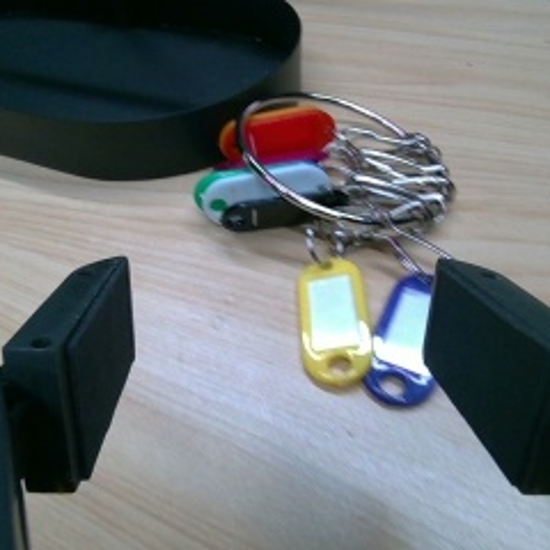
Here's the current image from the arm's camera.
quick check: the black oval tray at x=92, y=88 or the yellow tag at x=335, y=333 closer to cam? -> the yellow tag
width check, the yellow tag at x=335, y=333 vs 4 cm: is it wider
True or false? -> false
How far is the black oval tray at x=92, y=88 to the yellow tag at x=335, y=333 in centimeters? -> 21.4 cm
